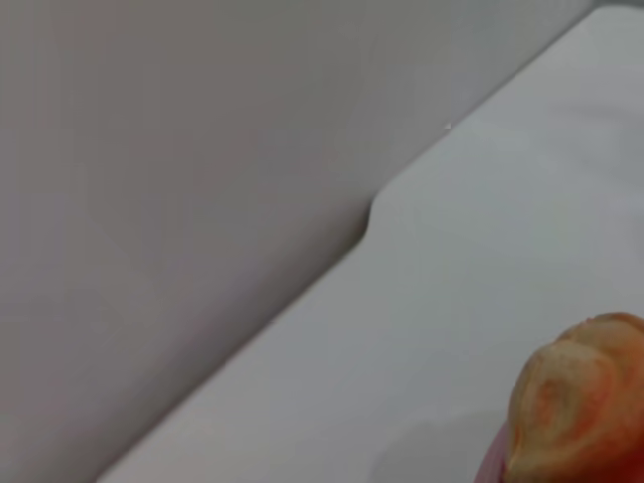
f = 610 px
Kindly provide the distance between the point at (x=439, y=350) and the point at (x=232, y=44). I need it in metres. 0.20 m
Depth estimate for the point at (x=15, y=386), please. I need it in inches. 11 in
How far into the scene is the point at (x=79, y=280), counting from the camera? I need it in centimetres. 28 cm
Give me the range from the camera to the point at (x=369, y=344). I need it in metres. 0.36 m
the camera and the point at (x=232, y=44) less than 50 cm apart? Yes
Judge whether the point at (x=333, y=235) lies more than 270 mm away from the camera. Yes
